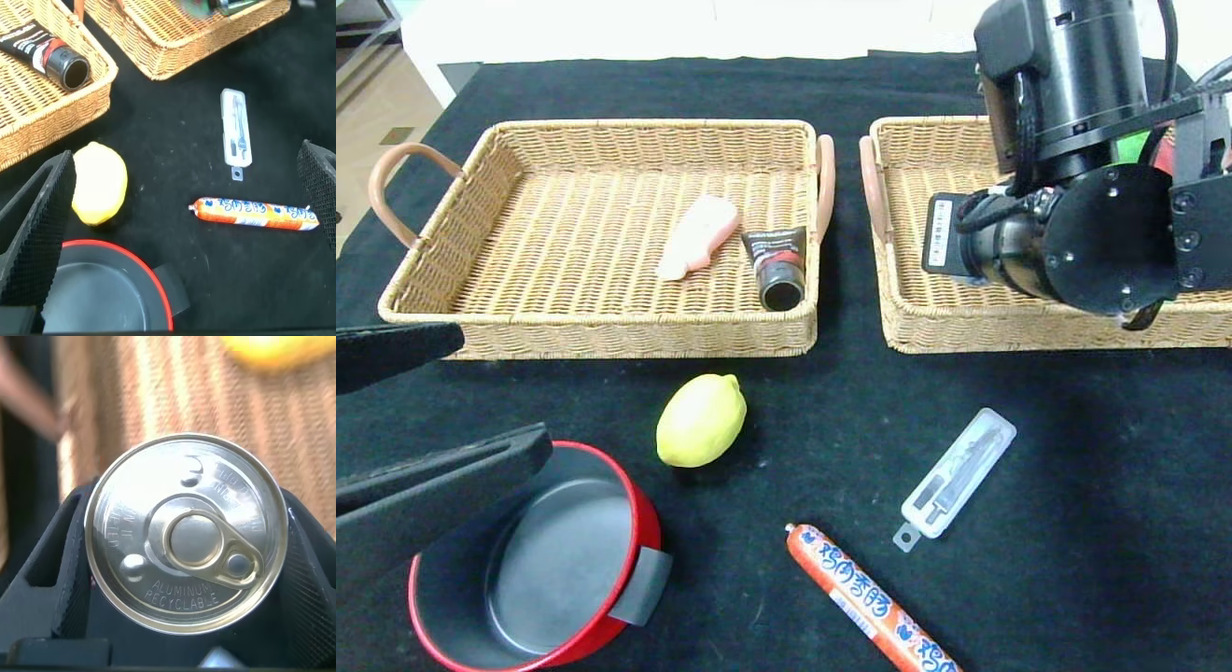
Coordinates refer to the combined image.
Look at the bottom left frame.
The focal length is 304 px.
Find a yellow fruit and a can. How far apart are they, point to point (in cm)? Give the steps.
Yellow fruit: at (277, 350), depth: about 20.5 cm
Can: at (186, 534), depth: about 10.1 cm
Gap across the image: about 13.6 cm
Depth gap = 20.5 - 10.1 = 10.4 cm
Straight-line distance = sqrt(gap across the image^2 + depth gap^2) = sqrt(13.6^2 + 10.4^2) = 17.1 cm
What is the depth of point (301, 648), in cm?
8.9
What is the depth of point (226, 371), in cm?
24.5
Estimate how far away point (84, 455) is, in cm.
19.4
